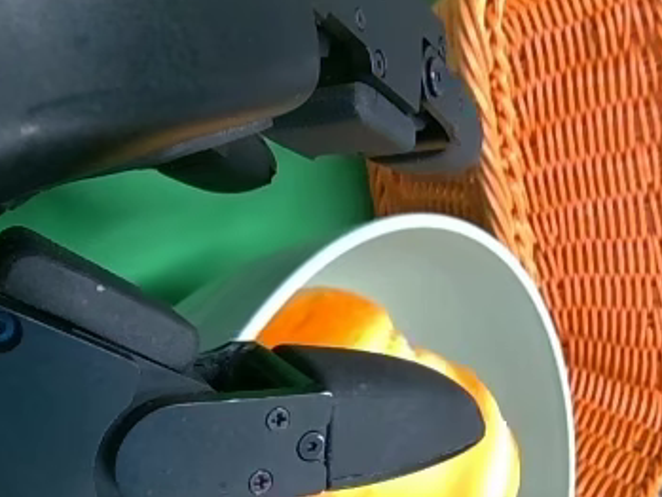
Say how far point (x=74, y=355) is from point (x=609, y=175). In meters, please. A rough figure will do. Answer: Approximately 0.37 meters
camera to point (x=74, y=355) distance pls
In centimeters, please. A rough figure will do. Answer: Approximately 8 centimeters
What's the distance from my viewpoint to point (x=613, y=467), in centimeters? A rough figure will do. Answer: Approximately 40 centimeters
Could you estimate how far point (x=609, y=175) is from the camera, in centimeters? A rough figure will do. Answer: Approximately 41 centimeters
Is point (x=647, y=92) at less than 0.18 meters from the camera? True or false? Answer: False
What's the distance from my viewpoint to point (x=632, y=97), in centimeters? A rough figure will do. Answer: Approximately 39 centimeters
